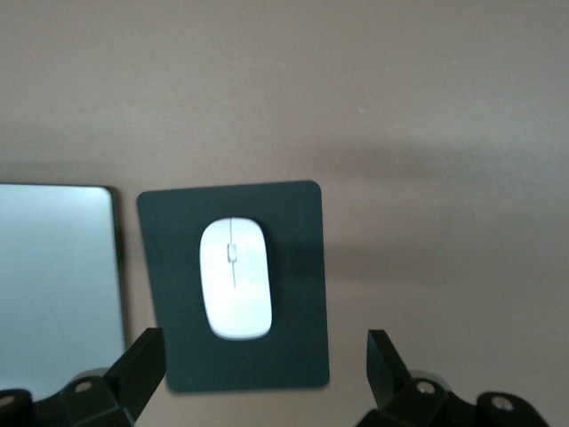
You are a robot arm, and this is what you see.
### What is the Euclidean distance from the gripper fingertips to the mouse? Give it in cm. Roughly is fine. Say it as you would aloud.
fourteen centimetres

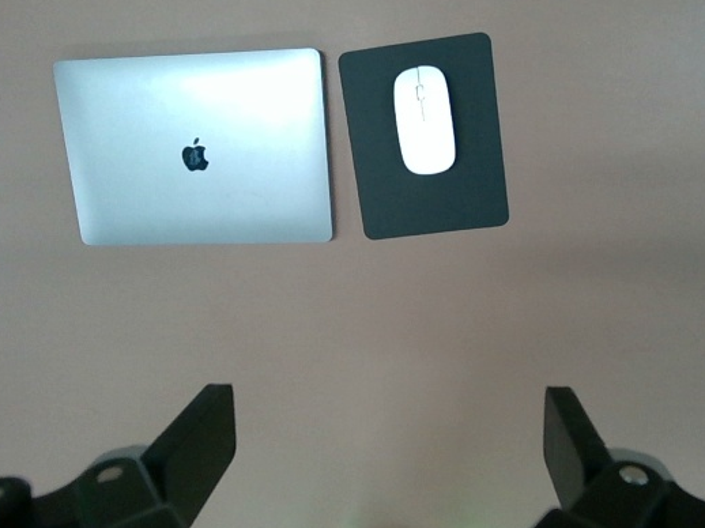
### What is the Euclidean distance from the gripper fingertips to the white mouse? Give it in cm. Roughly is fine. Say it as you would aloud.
forty-three centimetres

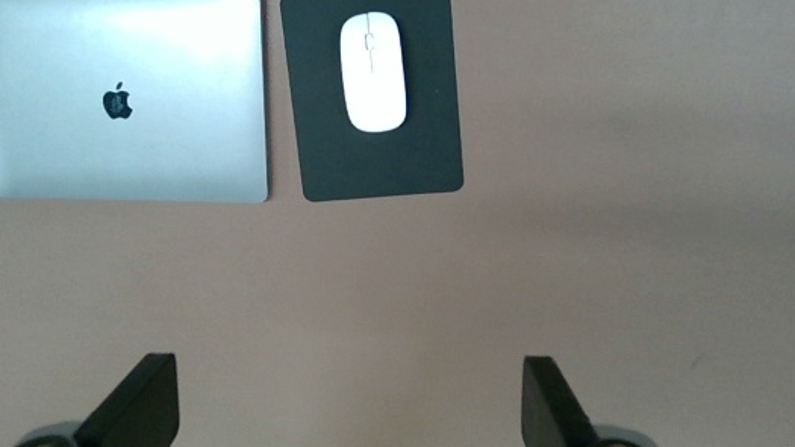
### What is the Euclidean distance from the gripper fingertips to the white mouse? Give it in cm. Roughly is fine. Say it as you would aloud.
forty-two centimetres

